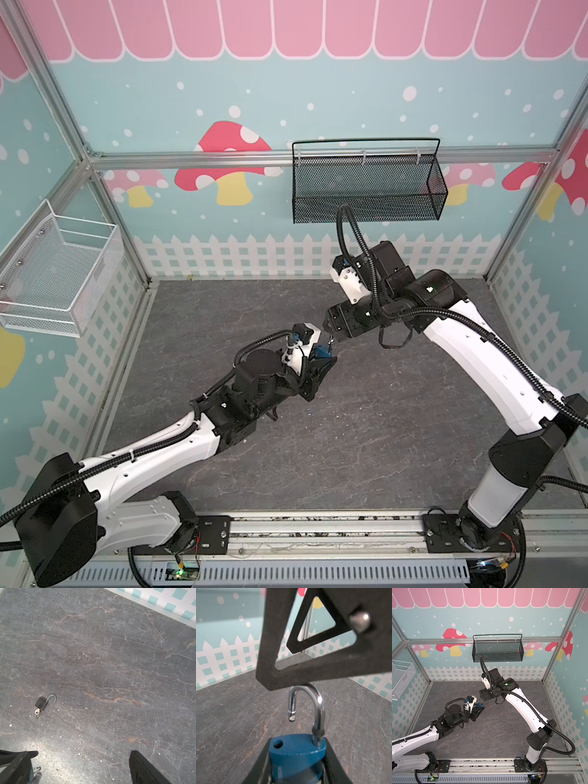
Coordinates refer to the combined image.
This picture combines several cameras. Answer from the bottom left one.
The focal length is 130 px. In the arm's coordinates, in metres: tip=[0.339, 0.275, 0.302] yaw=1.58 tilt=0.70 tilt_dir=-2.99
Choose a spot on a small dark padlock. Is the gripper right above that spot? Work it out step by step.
Small dark padlock: pixel (41, 704)
Where the gripper would land: (90, 730)
Offset right in the image ~ -0.154 m
Offset up in the image ~ 0.074 m
Image right, in the arm's axes = (cos(yaw), sin(yaw)) = (cos(1.58), sin(1.58)) = (-0.009, 1.000)
Image up, in the arm's axes = (-sin(yaw), cos(yaw)) = (-1.000, -0.009)
Move = offset right * image right + offset up * image up = -0.154 * (-0.009, 1.000) + 0.074 * (-1.000, -0.009) = (-0.073, -0.155) m
Goal = tip + move = (0.339, 0.275) + (-0.073, -0.155) = (0.266, 0.120) m
Distance to move = sqrt((-0.073)**2 + (-0.155)**2) = 0.171 m
Lined up (within 0.02 m)? 0.171 >= 0.02, so no
